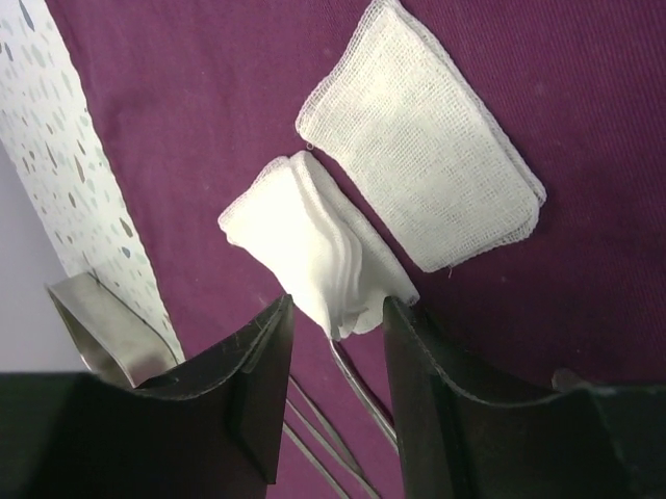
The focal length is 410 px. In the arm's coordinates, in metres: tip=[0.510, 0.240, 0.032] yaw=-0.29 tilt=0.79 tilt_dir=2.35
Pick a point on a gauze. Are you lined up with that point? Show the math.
Gauze: at (396, 114)
Going straight down, the gripper lands at: (337, 305)
Error right in the picture ≈ 0.015 m
Error up in the picture ≈ 0.068 m
Picture right, in the arm's axes = (cos(yaw), sin(yaw)) = (cos(-0.29), sin(-0.29)) = (0.958, -0.286)
Picture up, in the arm's axes = (-sin(yaw), cos(yaw)) = (0.286, 0.958)
Move = error right × picture right + error up × picture up = 0.015 × (0.958, -0.286) + 0.068 × (0.286, 0.958) = (0.034, 0.061) m
New position = tip + move = (0.510, 0.240) + (0.034, 0.061) = (0.544, 0.301) m
Distance to move = √(0.034² + 0.061²) = 0.070 m
Lined up (within 0.02 m)? 0.070 ≥ 0.02, so no
